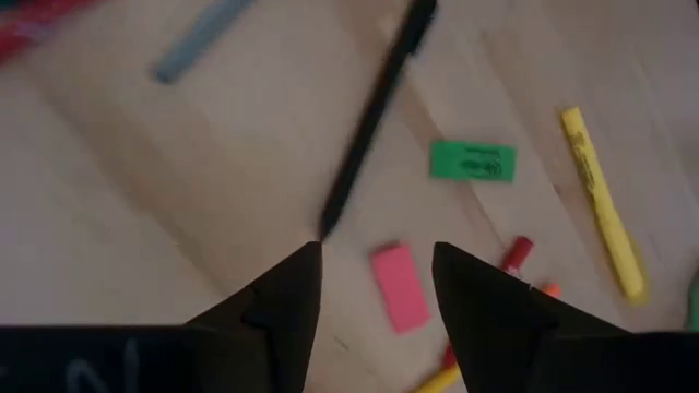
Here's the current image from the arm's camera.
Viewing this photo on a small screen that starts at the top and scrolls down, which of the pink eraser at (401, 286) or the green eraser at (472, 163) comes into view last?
the pink eraser
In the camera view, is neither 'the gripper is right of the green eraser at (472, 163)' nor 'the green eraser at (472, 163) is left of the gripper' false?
no
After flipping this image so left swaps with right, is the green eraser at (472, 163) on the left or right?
left
